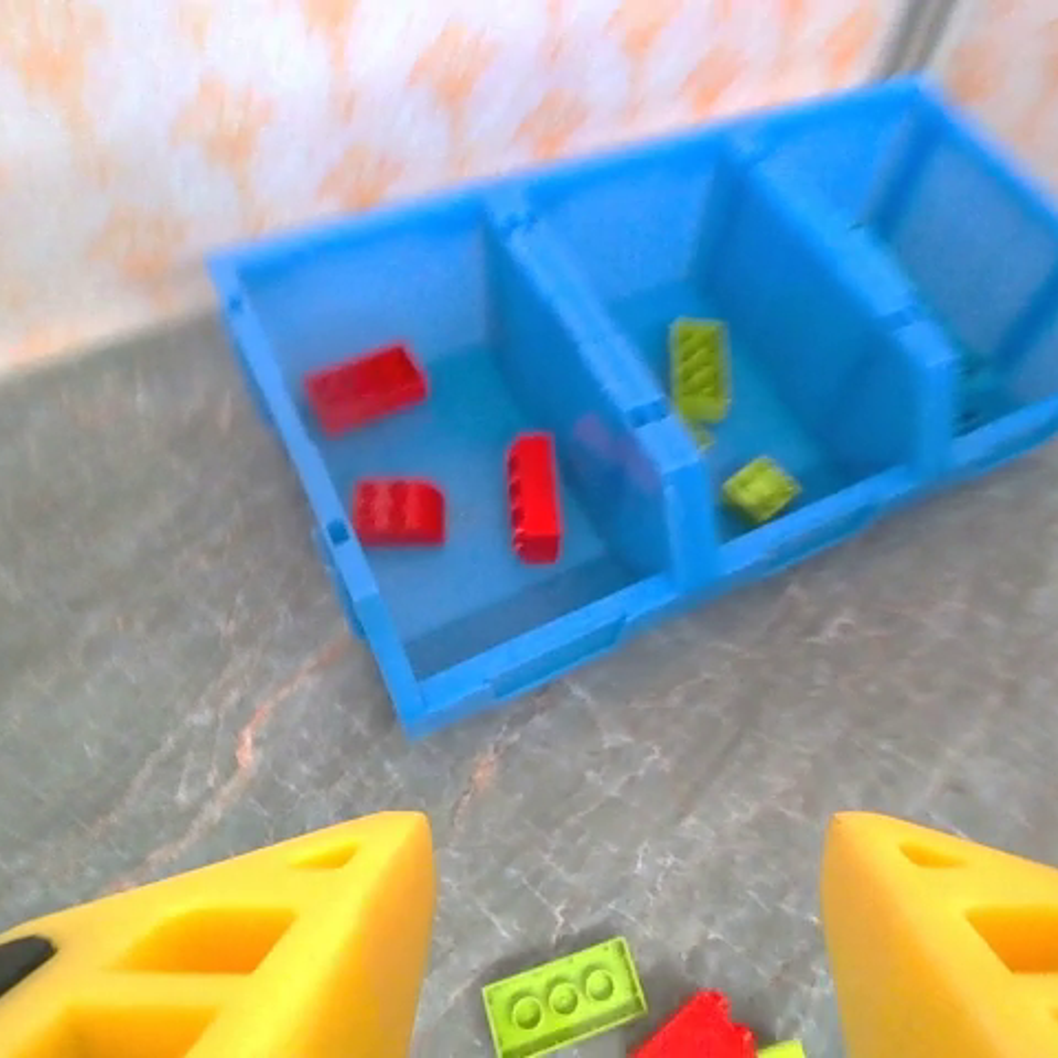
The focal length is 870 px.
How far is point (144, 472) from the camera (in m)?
0.48
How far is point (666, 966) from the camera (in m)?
0.38
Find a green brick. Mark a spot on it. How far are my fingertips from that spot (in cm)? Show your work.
Where the fingertips would meet: pixel (626, 852), depth: about 9.4 cm
Green brick: pixel (565, 1001), depth: about 36.2 cm
Ahead = object depth - fingertip depth = 36.2 - 9.4 = 26.8 cm
Right of the fingertips: about -2.2 cm
Down from the fingertips: about 16.3 cm
Distance = sqrt(ahead^2 + right^2 + down^2) = sqrt(26.8^2 + (-2.2)^2 + 16.3^2) = 31.4 cm
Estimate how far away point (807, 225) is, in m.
0.47
